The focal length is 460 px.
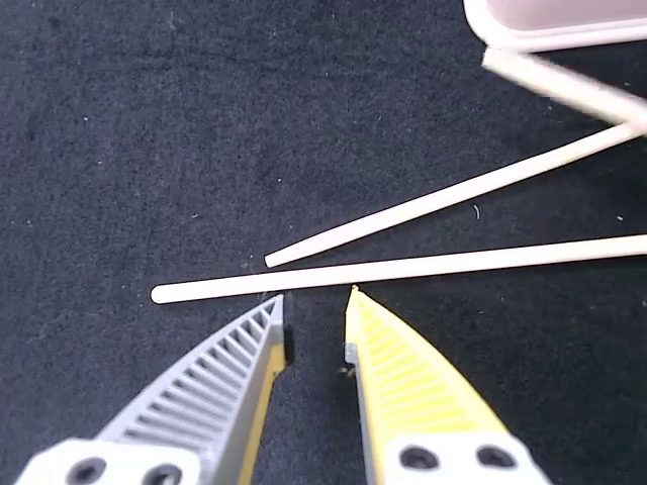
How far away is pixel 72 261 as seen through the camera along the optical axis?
0.525 ft

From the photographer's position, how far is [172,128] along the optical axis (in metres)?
0.167

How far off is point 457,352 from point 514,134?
7.3cm

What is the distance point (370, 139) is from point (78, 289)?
112 mm

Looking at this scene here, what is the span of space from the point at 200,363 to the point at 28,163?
0.116m

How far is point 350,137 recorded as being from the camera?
0.519ft

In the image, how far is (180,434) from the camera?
0.278ft

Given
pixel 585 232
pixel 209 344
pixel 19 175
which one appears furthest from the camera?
pixel 19 175

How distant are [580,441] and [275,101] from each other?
0.143 metres

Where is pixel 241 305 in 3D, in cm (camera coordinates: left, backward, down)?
(2.3, -15.0, 2.3)

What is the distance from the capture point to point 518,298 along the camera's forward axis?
141 mm

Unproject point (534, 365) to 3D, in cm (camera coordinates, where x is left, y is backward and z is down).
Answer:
(-6.5, -13.6, 3.8)

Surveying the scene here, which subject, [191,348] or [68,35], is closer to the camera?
[191,348]

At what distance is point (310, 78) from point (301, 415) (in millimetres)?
114

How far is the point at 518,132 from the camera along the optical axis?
0.152 meters

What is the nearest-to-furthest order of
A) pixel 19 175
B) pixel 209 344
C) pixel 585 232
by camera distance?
pixel 209 344 < pixel 585 232 < pixel 19 175

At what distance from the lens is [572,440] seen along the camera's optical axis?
13.1 cm

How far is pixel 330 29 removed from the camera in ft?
0.553

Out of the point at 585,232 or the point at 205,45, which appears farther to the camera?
the point at 205,45

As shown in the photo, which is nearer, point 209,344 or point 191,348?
point 209,344

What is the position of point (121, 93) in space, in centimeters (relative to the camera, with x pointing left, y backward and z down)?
(7.1, -17.3, -5.3)

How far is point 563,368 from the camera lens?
135mm

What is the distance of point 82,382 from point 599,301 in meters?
0.164
